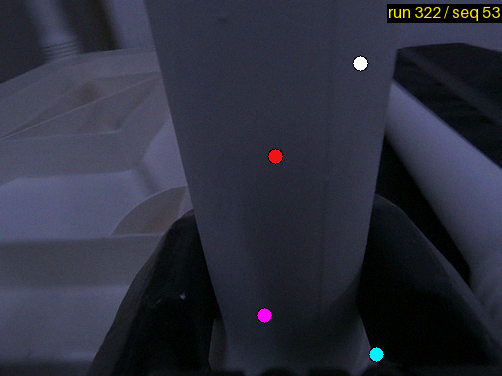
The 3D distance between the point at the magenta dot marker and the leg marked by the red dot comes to 3.3 centimeters.
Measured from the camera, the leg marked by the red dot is 5.2 centimeters away.
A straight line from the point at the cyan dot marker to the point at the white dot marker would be 5.7 centimeters long.
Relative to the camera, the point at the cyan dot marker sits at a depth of 6.4 centimeters.
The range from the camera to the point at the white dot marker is 5.3 centimeters.
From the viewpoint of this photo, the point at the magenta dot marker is 6.4 centimeters away.
